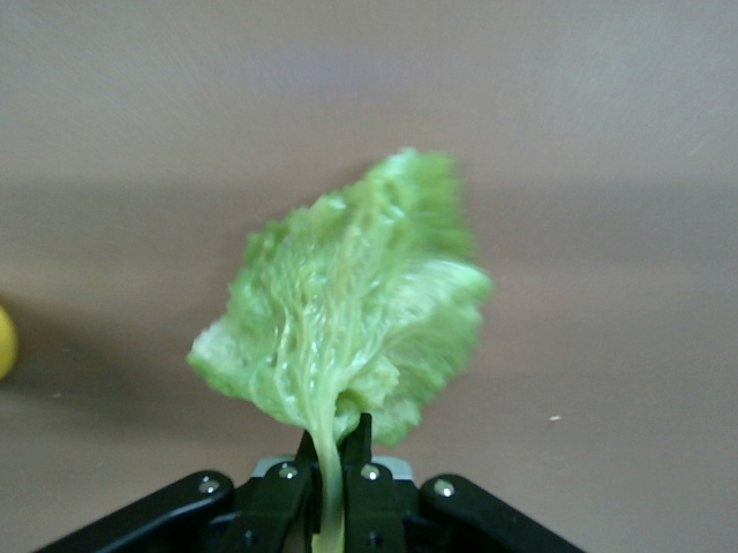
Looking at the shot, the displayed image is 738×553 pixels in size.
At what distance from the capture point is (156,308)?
18.9cm

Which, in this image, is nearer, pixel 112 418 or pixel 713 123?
pixel 713 123

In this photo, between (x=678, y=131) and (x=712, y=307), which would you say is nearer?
(x=678, y=131)

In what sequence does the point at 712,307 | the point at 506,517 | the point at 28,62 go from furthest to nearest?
the point at 712,307, the point at 28,62, the point at 506,517

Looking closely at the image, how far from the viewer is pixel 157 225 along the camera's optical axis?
17.9 cm

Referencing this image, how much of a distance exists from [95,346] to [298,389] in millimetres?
116

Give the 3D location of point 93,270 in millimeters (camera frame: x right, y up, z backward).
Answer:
(-116, 4, -184)

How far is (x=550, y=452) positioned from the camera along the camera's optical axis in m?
0.209

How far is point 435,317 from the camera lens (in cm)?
16.0

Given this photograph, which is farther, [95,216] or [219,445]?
[219,445]

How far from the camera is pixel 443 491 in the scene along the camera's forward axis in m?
0.108

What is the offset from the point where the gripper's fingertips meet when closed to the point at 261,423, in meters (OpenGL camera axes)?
(-0.040, -0.007, -0.041)

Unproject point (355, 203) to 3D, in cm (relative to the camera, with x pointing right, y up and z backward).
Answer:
(-0.6, 2.6, -15.5)

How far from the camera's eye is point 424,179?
0.547 ft

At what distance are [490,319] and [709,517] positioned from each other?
15.9 cm

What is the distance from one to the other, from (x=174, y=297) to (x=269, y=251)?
5.8 centimetres

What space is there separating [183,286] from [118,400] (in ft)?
0.218

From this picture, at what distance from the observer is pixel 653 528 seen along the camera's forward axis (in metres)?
0.223

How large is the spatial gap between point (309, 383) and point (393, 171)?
0.081 metres

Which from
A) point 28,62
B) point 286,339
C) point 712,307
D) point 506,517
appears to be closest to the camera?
point 506,517

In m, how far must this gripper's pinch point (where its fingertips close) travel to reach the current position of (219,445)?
0.078

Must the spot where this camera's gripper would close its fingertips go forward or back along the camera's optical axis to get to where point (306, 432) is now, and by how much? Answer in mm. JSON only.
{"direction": "back", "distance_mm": 19}

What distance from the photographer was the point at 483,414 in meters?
0.203

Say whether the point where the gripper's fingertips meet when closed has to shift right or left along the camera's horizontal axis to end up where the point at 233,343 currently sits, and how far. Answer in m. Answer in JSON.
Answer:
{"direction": "left", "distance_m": 0.037}

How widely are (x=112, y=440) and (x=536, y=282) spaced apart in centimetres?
20.7

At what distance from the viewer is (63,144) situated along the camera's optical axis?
0.557 feet

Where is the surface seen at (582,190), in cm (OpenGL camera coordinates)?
(8.3, 3.5, -17.4)
